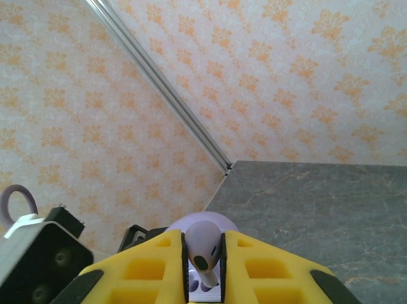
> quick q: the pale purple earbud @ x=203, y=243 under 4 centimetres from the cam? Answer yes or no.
No
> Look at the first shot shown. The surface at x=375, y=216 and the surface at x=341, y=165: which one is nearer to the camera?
The surface at x=375, y=216
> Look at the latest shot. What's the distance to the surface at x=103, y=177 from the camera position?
68.2 centimetres
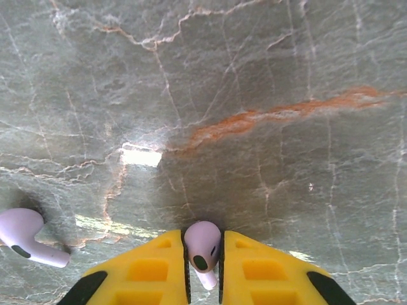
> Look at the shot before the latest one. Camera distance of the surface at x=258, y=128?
71.1 centimetres
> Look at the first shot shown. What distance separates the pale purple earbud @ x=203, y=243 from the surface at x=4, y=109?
66.0 centimetres
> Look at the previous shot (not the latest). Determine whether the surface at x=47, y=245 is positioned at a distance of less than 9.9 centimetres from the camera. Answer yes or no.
No
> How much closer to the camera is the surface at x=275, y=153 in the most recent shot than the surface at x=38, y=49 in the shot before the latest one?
51.5 centimetres
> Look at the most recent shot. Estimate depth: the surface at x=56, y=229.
10.2 centimetres
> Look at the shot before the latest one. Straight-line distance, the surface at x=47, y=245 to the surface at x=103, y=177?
59.4 centimetres
